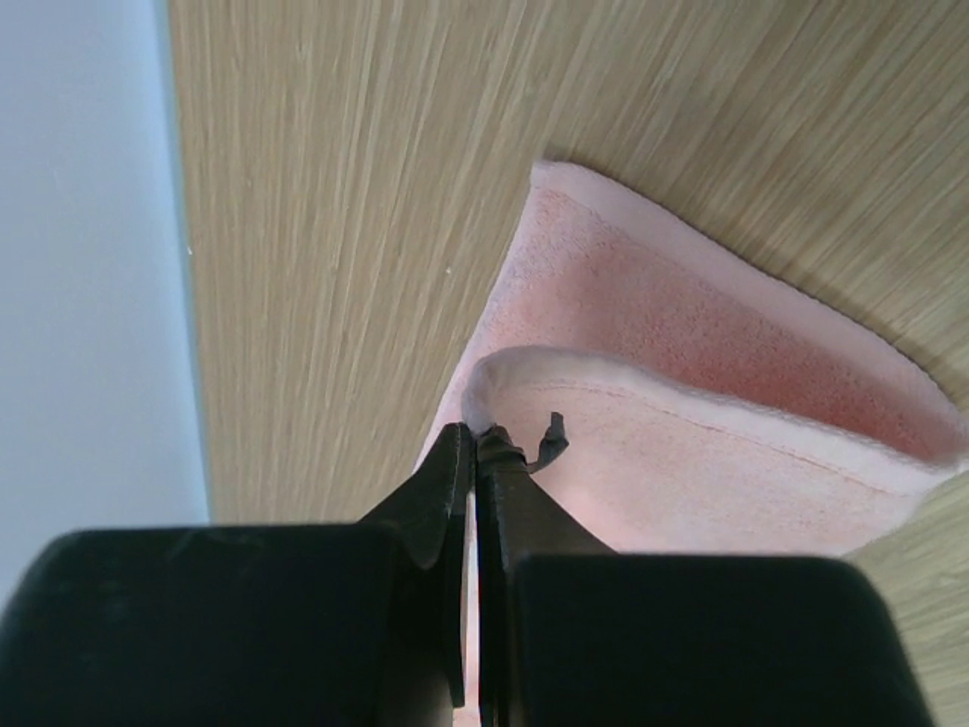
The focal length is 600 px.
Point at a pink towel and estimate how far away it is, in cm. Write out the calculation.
Pixel: (742, 420)
Edge pixels: (492, 292), (892, 529)
Size in pixels = sqrt((892 - 492)^2 + (529 - 292)^2) = 465 px
Real size: about 17.8 cm
Depth = focal length * real size / size in pixels = 600 * 17.8 / 465 = 23.0 cm
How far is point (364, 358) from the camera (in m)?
0.364
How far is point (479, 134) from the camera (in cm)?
23.4
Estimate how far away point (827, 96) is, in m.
0.160
